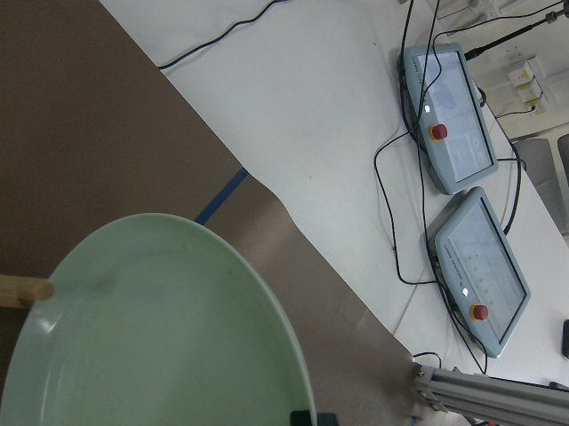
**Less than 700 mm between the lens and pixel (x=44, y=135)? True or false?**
True

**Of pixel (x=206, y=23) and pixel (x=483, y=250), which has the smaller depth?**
Pixel (x=206, y=23)

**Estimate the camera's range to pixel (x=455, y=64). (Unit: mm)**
876 mm

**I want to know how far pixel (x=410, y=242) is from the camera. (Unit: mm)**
763 mm

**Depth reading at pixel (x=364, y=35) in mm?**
758 mm

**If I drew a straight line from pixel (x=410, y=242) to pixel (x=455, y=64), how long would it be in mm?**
410 mm

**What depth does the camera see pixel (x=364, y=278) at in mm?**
684 mm

